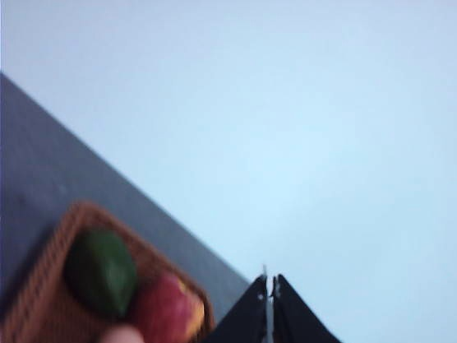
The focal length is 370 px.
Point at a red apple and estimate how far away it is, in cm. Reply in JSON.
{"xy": [167, 312], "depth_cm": 35.8}
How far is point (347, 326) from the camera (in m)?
1.017
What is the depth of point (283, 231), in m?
0.851
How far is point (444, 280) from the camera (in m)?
1.024
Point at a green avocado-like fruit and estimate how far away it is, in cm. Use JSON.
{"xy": [99, 271], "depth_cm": 34.6}
